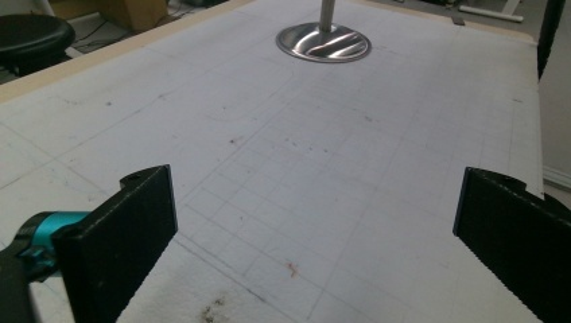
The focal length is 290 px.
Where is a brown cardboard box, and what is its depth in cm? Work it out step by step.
Position in the image: (138, 15)
Endpoints: (103, 15), (166, 15)
Size in the image = 166 - 103 = 63 px
True size ~ 42.8 cm
Depth = focal length * true size / size in the image = 290 * 42.8 / 63 = 197.0 cm
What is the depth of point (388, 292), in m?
0.184
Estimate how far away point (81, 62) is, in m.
0.386
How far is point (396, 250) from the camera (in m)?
0.205
